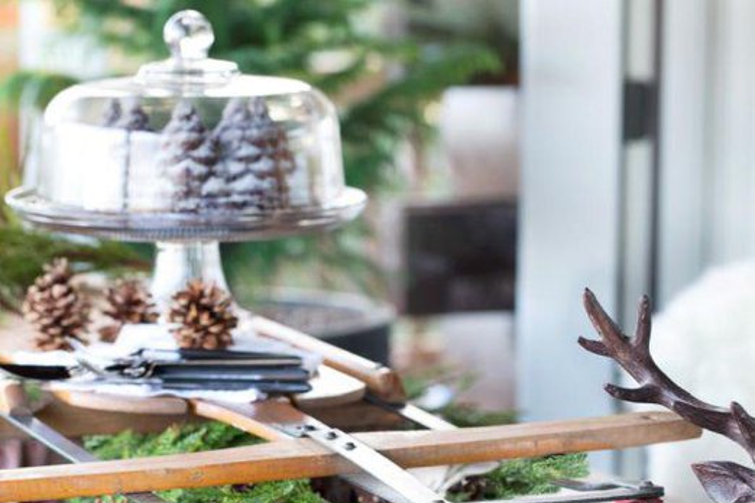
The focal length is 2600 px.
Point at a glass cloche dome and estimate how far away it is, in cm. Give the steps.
Position in the image: (187, 158)
Opposite edges: (31, 169), (340, 155)
Size in the image = √((340 − 31)² + (169 − 155)²) = 309 px
Physical size ≈ 25.8 cm
Distance = focal length × physical size / size in the image = 2600 × 25.8 / 309 = 217.1 cm
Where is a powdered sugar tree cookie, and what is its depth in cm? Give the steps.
Position in the image: (249, 161)
Opposite edges: (245, 210), (252, 99)
Size in the image = √((252 − 245)² + (210 − 99)²) = 111 px
Physical size ≈ 9.2 cm
Distance = focal length × physical size / size in the image = 2600 × 9.2 / 111 = 215.5 cm
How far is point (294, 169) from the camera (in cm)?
217.6
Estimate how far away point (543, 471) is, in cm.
187.2
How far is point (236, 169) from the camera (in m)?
2.136
